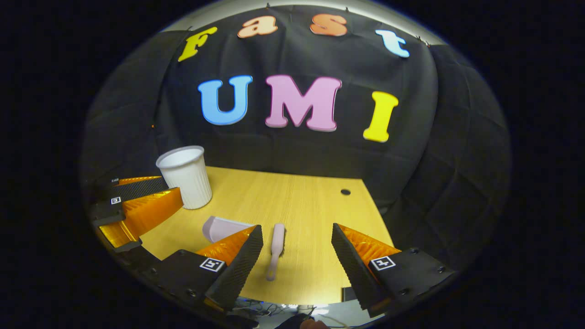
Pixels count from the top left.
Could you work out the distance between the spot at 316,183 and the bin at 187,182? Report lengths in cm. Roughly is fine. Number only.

59

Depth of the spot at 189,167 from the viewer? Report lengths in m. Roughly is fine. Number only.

0.43

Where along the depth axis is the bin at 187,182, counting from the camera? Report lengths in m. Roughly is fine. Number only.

0.44

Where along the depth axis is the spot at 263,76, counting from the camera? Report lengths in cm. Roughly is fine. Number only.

46

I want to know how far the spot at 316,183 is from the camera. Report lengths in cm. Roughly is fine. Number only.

73

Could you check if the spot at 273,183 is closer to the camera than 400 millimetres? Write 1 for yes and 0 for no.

0

